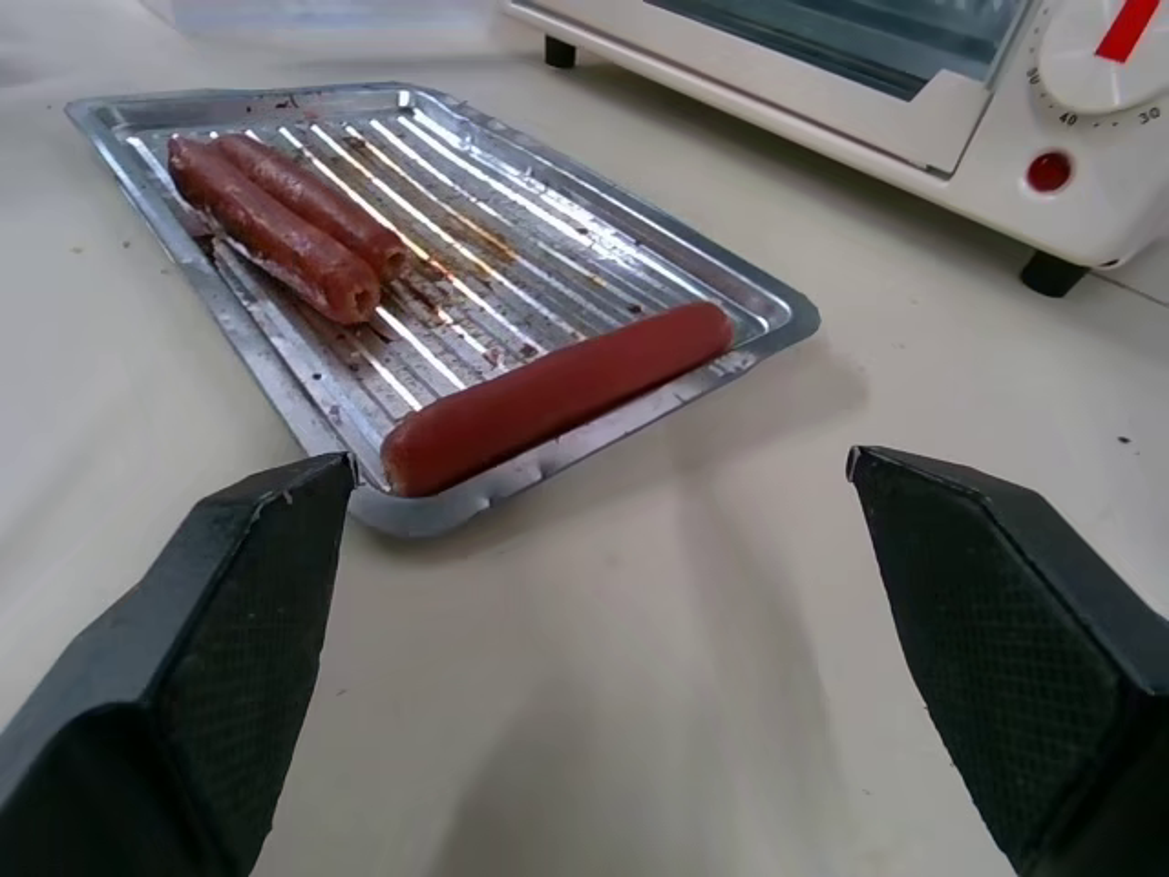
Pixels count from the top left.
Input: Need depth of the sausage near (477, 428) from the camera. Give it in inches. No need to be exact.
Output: roughly 5 inches
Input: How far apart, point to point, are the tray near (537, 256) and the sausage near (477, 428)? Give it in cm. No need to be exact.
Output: roughly 11 centimetres
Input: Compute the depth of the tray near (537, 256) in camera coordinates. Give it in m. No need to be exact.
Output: roughly 0.23 metres
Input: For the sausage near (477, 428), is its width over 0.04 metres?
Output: no
